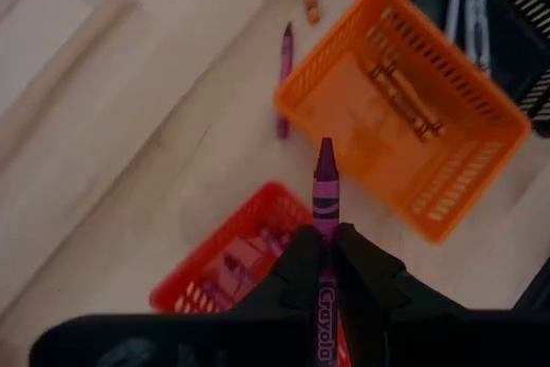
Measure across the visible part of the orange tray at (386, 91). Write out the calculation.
Real size ≈ 15.2 cm
Opposite edges: (324, 39), (488, 183)
Size in pixels = sqrt((488 - 324)^2 + (183 - 39)^2) = 218 px
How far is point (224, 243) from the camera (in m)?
0.257
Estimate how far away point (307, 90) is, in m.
0.264
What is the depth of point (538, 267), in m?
0.313
